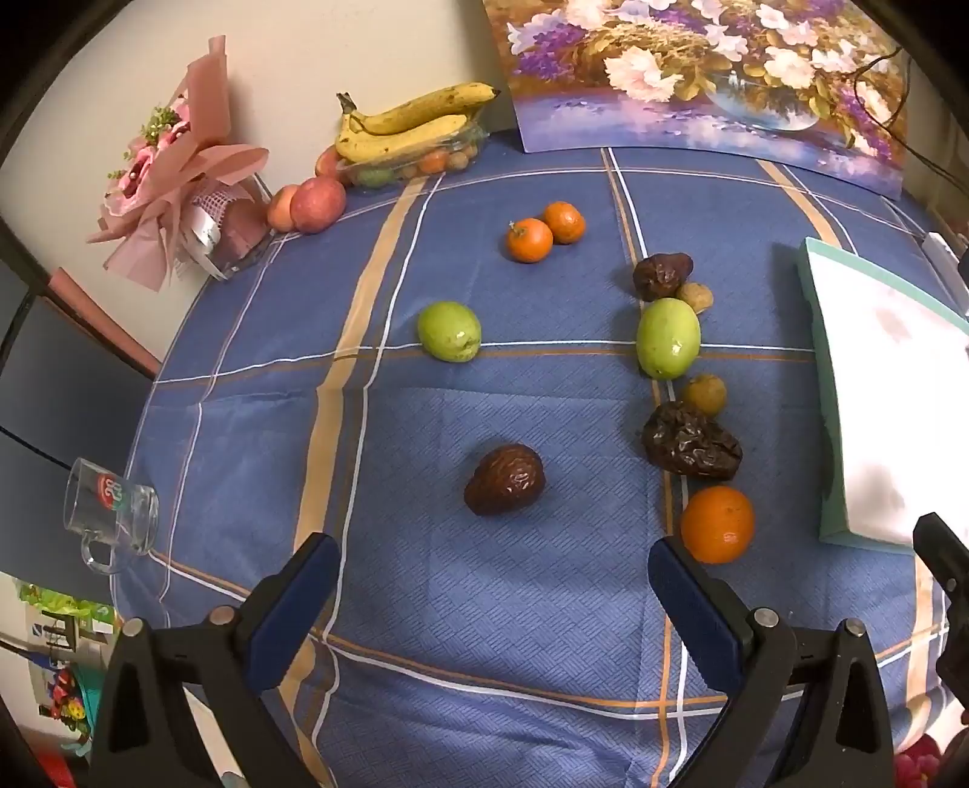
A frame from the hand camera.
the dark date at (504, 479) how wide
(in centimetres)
About 4.3 centimetres.

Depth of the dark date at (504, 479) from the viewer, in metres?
0.180 metres, roughly.

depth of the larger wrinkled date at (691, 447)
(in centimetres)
Roughly 16.2 centimetres from the viewpoint.

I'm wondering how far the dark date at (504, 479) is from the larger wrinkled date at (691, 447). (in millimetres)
94 millimetres or so.

